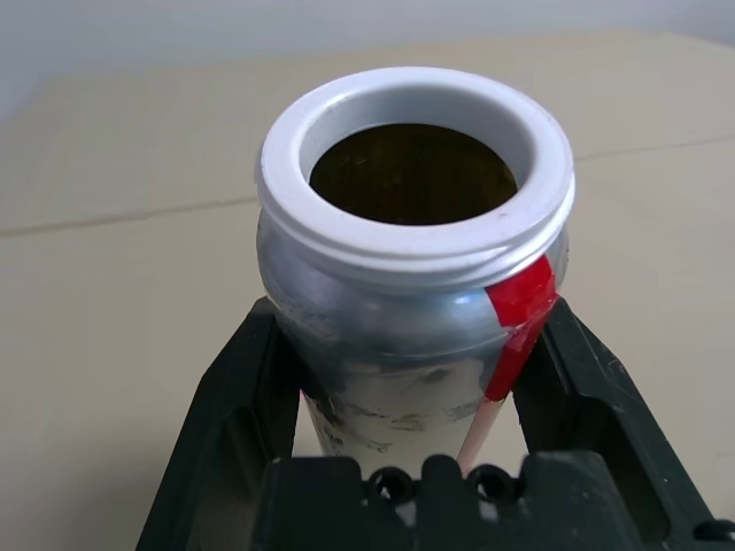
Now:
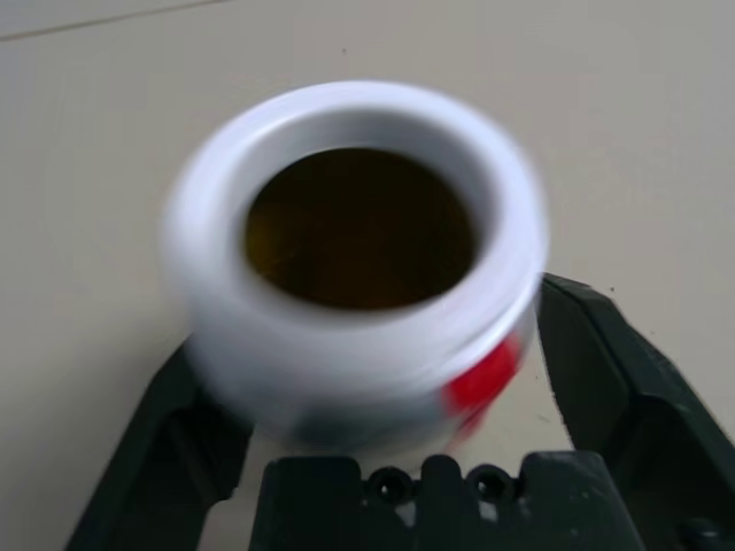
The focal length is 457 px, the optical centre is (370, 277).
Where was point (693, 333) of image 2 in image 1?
hidden
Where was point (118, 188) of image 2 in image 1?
[144, 364]
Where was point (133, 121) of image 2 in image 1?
[156, 299]
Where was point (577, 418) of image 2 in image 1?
on the gripper
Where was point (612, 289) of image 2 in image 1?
hidden
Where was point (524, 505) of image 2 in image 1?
on the gripper
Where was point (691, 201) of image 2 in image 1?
[635, 375]
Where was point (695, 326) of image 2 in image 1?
hidden
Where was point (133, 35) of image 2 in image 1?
[153, 221]
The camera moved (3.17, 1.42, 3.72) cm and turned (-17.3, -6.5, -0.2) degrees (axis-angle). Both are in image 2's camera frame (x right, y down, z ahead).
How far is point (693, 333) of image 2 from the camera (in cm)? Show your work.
In image 1: hidden, so can't triangulate
Estimated depth ≈ 16.9 cm
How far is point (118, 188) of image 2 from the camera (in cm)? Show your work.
In image 1: (144, 364)
Lens distortion: small
With the camera's turn undone = (144, 364) rotated by (17.3, 6.5, 0.2) degrees = (208, 223)
Shift in x = 208 − 118 = 90 px
Pixels from centre = 208 − 370 = -162 px
Depth = (focal length × move right − pixels from centre × move ahead) / shift = (457 × 3.17 − (-162) × 3.72) / 90 = (1448.69 − (-602.64)) / 90 = 2051.33 / 90 = 22.8 cm
